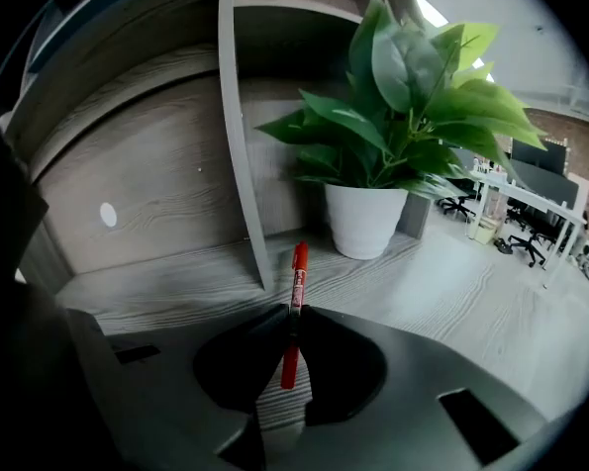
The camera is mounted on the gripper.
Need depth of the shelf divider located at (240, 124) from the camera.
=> Around 3.2 in.
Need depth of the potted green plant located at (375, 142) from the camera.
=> Around 3.2 in.
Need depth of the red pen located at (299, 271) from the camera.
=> Around 5.5 in.
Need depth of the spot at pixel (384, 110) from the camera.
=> Around 3.3 in.
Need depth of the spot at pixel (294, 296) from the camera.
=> Around 4.8 in.
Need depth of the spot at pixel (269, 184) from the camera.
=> Around 9.2 in.
